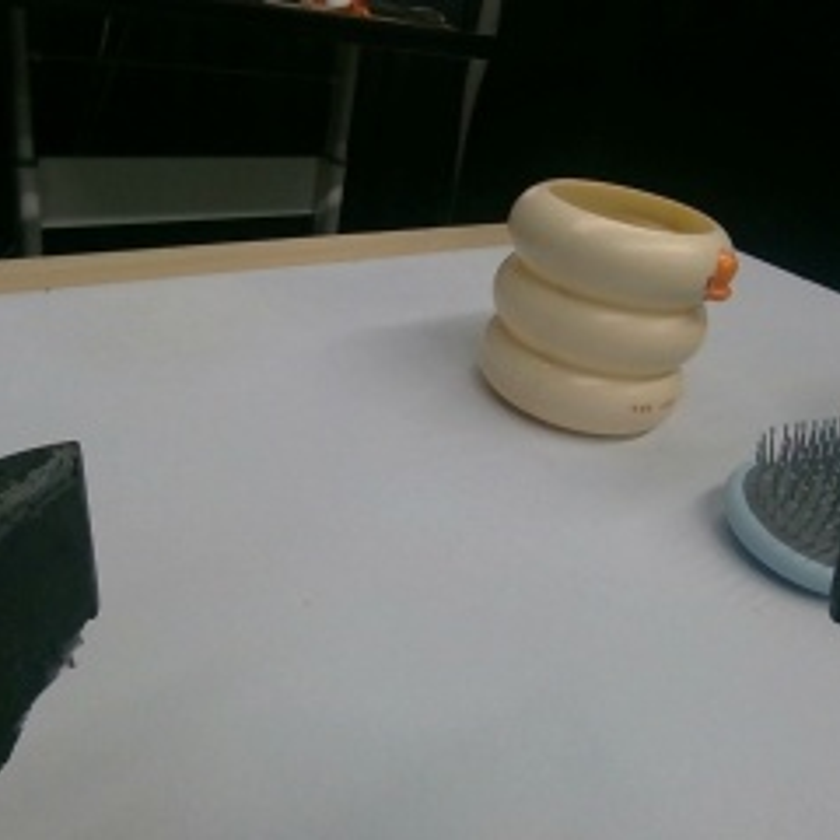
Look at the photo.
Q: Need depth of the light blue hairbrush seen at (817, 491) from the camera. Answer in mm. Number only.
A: 311
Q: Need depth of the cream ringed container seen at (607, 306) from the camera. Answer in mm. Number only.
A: 328
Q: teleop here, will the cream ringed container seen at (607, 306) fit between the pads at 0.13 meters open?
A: Yep
